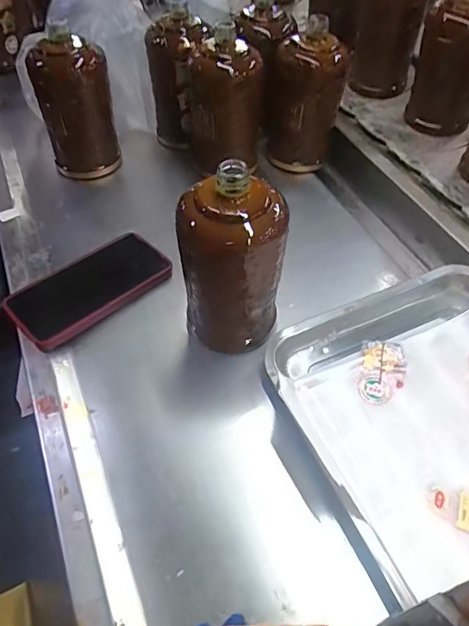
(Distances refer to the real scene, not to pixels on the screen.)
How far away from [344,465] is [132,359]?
226mm

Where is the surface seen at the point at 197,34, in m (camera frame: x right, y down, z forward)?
(-0.048, -0.361, 0.628)

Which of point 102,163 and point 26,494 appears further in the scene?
point 26,494

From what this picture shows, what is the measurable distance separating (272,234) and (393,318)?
182 mm

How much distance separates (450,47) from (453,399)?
1.519ft

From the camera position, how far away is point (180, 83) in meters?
0.640

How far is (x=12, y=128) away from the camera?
0.826 meters

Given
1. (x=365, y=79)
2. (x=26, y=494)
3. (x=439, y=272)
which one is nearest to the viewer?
(x=439, y=272)

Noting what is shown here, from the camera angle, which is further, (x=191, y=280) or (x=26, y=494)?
(x=26, y=494)

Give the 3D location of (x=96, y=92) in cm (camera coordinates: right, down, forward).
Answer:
(-16.9, -26.8, 59.0)

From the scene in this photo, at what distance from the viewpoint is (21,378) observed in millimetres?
756

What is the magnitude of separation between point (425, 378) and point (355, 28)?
552 millimetres

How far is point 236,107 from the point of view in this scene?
0.587 metres

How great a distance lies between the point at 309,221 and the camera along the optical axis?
64.0 cm

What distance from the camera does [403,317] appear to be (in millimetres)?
492

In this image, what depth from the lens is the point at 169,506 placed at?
393 mm

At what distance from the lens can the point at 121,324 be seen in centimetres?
50.1

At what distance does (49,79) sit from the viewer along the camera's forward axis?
0.568 metres

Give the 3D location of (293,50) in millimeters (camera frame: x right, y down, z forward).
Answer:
(76, -336, 619)

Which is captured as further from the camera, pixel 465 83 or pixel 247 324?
pixel 465 83

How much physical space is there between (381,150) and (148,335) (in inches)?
16.51

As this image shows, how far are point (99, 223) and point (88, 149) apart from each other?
99 millimetres

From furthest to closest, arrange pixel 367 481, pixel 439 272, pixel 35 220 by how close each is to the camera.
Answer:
pixel 35 220 > pixel 439 272 > pixel 367 481
